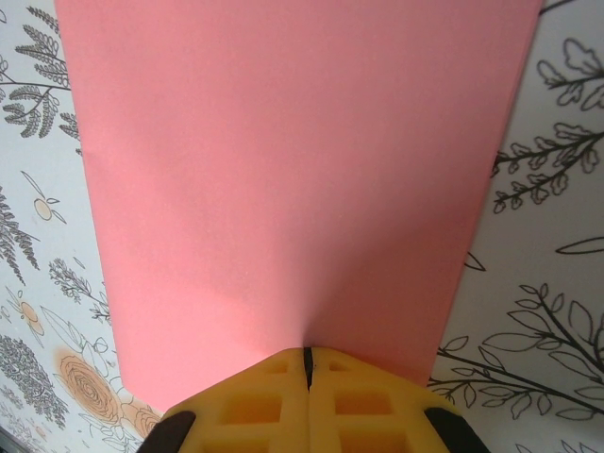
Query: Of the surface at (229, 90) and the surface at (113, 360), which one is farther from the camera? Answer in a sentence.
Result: Depth comparison of the surface at (113, 360) and the surface at (229, 90): the farther is the surface at (113, 360).
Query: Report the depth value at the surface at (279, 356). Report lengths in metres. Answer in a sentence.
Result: Looking through the camera, the surface at (279, 356) is about 0.084 metres away.
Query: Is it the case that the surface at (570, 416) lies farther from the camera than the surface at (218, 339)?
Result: no
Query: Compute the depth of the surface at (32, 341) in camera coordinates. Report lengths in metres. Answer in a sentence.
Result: The estimated depth of the surface at (32, 341) from the camera is 0.174 metres.
